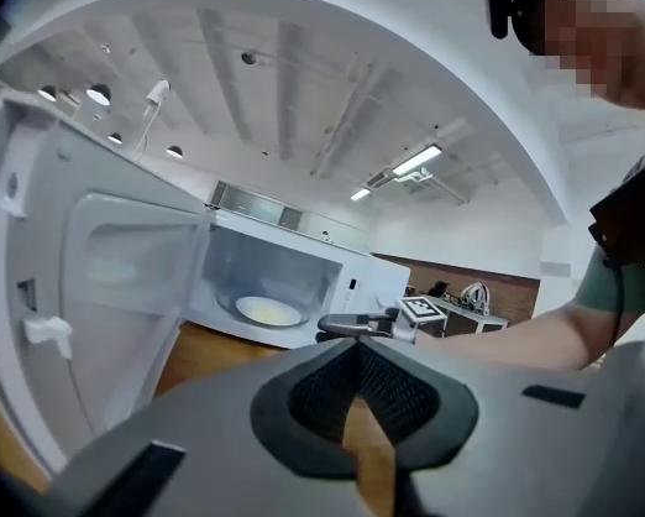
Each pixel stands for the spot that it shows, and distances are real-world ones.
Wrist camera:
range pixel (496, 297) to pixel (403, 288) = 10.0 ft.
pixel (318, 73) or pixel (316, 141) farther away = Pixel (316, 141).
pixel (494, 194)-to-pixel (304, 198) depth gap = 10.4 ft.
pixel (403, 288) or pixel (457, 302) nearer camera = Pixel (403, 288).
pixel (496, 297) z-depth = 6.9 ft.
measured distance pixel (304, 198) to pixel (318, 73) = 11.6 ft.
